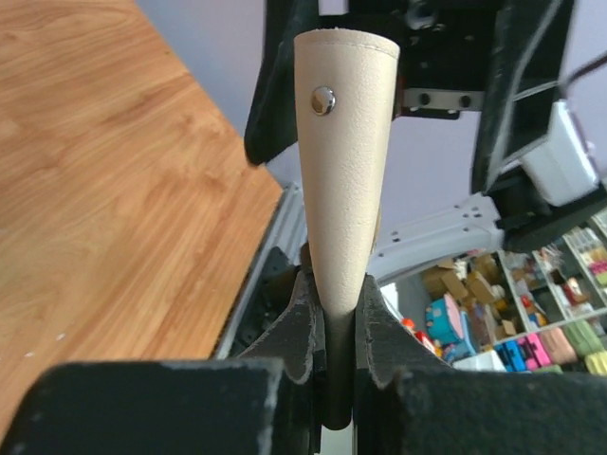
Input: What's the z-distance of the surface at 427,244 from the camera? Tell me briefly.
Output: 49.6cm from the camera.
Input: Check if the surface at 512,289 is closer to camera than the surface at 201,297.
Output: No.
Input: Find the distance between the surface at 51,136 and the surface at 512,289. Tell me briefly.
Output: About 485.1cm, straight-line.
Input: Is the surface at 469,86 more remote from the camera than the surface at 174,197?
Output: No.
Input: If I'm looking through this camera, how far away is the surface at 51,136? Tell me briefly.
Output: About 43.7cm.
